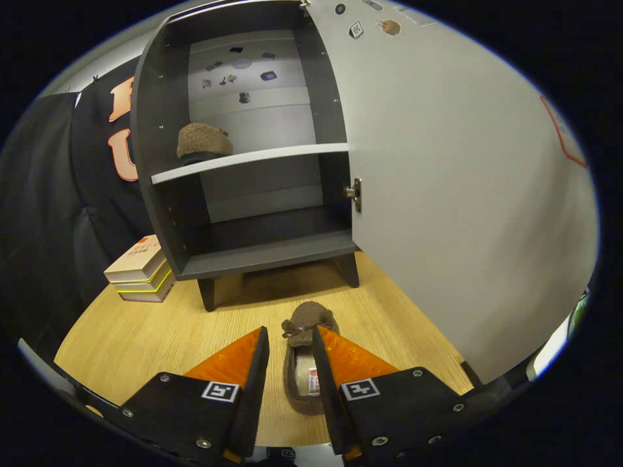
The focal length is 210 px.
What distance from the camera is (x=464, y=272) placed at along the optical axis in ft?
0.461

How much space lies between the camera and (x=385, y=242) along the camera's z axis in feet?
0.863

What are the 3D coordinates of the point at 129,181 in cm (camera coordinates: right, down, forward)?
(-73.6, -26.3, 61.1)

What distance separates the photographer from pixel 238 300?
0.397 meters

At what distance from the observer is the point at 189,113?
42.5 centimetres

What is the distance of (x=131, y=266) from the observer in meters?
0.357

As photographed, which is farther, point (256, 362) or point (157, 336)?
point (157, 336)

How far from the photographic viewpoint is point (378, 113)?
203mm

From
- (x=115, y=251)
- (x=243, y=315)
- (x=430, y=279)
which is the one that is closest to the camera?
(x=430, y=279)

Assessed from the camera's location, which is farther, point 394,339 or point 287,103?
point 287,103

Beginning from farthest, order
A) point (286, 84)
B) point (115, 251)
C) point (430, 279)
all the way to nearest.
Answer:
point (115, 251) → point (286, 84) → point (430, 279)

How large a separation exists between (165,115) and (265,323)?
1.692 ft

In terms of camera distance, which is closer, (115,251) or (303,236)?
(303,236)

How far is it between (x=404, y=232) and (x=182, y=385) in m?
0.239

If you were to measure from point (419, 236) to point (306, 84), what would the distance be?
571 mm

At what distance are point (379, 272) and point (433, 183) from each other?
32.7 cm

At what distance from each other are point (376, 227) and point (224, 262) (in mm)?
253

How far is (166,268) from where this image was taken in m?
0.443

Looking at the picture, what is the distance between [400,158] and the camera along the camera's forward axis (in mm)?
196

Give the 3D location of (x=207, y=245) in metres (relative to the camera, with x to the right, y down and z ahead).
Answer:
(-0.216, 0.027, 0.405)

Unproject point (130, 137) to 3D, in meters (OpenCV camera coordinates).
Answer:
(-0.701, -0.461, 0.525)

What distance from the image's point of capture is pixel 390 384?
2.29 inches

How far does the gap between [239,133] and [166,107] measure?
0.768 feet
